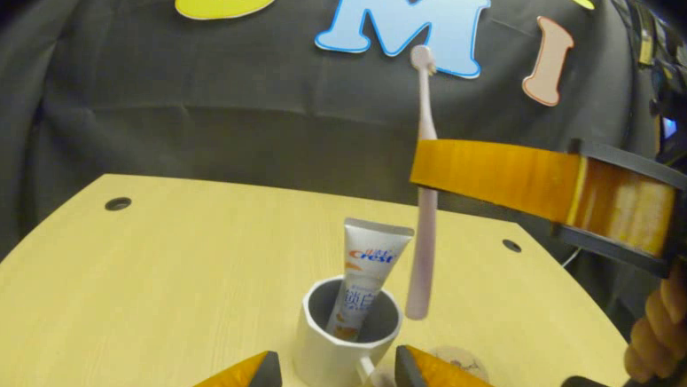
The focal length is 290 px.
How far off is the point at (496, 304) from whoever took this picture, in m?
It's roughly 0.409 m from the lens.
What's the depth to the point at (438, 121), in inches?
About 25.7 in.
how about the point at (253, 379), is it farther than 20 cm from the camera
no
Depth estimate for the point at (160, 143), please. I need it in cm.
58.6 cm from the camera.
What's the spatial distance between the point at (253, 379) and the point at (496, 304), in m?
Looks like 0.456 m.
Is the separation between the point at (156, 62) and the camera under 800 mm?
yes
